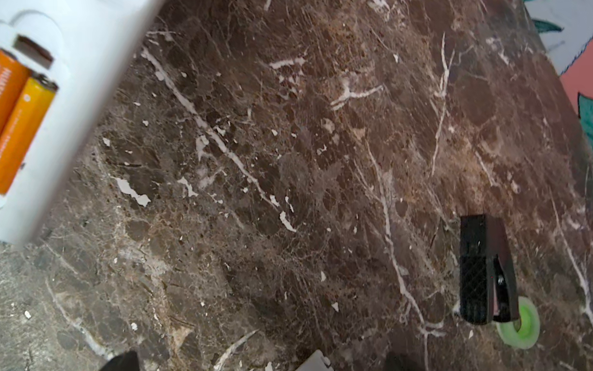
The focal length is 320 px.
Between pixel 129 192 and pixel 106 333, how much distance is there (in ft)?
0.33

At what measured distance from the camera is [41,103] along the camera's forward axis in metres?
0.10

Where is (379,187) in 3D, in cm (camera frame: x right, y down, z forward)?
(8.3, 0.3, 34.8)

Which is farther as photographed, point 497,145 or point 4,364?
point 497,145

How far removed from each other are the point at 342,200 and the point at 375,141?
0.239 ft

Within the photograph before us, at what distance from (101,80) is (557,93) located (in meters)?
0.58

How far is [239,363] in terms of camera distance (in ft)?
0.86

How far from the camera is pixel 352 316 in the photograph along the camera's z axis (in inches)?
12.33

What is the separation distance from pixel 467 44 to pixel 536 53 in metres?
0.13

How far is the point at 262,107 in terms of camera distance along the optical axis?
307 mm

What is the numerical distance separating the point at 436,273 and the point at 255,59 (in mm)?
277

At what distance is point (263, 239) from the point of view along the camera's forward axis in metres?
0.29

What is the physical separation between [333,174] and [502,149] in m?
0.24

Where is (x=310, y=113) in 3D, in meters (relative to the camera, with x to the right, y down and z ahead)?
(0.012, -0.066, 0.328)

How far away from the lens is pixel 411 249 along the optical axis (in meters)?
0.35

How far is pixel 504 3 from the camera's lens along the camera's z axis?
0.48 m

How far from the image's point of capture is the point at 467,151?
409 millimetres

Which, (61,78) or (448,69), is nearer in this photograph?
(61,78)

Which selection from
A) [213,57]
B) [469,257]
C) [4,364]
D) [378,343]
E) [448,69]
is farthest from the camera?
[448,69]

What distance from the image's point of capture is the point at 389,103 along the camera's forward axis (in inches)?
14.61

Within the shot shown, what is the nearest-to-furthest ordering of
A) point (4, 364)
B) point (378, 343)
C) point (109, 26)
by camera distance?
point (109, 26) → point (4, 364) → point (378, 343)

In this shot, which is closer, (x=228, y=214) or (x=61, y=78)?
(x=61, y=78)

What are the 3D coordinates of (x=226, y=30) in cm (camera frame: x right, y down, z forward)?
(-6.9, -13.7, 30.3)
